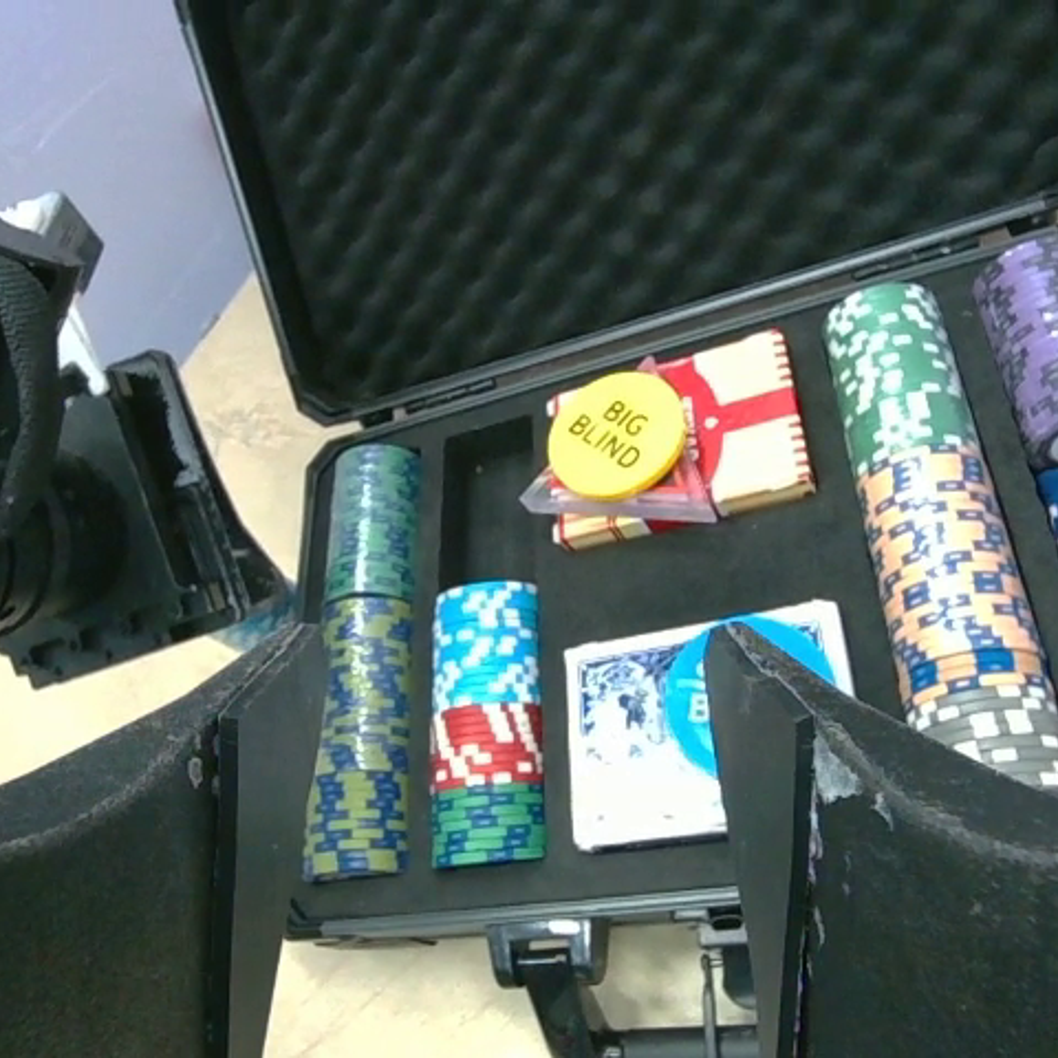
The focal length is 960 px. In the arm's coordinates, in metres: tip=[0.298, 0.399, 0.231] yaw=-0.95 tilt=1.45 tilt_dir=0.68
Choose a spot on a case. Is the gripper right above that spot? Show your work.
Case: pixel (563, 186)
Where the gripper would land: (756, 861)
Offset right in the picture ≈ -0.038 m
Offset up in the picture ≈ 0.267 m
Picture right, in the arm's axes = (cos(yaw), sin(yaw)) = (cos(-0.95), sin(-0.95)) = (0.582, -0.813)
Picture up, in the arm's axes = (-sin(yaw), cos(yaw)) = (0.813, 0.582)
Move = offset right × picture right + offset up × picture up = -0.038 × (0.582, -0.813) + 0.267 × (0.813, 0.582) = (0.195, 0.186) m
Goal = tip + move = (0.298, 0.399) + (0.195, 0.186) = (0.493, 0.585) m
Distance to move = √(0.195² + 0.186²) = 0.269 m
Lined up (within 0.02 m)? 0.269 ≥ 0.02, so no
